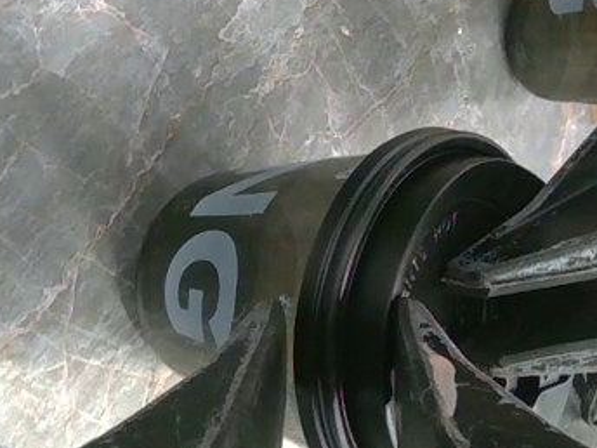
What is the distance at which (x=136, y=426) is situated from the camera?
0.088 m

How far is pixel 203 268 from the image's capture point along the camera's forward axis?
19.4 centimetres

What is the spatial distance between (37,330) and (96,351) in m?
0.019

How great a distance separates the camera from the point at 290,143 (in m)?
0.262

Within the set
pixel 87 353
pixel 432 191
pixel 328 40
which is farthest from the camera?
pixel 328 40

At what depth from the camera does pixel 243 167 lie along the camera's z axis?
0.247 meters

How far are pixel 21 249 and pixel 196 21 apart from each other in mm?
85

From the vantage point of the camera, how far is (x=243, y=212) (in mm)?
190

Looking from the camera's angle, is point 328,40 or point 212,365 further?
point 328,40

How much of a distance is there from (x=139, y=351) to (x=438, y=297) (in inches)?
4.07

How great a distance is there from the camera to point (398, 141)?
6.28 inches

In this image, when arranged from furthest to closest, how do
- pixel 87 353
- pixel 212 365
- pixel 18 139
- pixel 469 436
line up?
pixel 87 353 → pixel 18 139 → pixel 212 365 → pixel 469 436

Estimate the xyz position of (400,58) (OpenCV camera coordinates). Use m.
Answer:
(0.042, -0.067, 0.303)

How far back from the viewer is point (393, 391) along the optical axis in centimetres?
14.8

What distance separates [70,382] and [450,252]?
113mm

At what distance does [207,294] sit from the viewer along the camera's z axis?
192mm

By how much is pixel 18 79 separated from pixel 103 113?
0.082 feet

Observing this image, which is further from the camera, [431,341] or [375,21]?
[375,21]

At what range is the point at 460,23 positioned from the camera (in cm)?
33.3

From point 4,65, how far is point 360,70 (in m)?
0.138

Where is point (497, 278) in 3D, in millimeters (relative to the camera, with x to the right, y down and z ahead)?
(41, 11, 152)

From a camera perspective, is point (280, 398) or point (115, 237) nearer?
point (280, 398)

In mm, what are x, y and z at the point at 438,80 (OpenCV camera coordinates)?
(61, -63, 324)
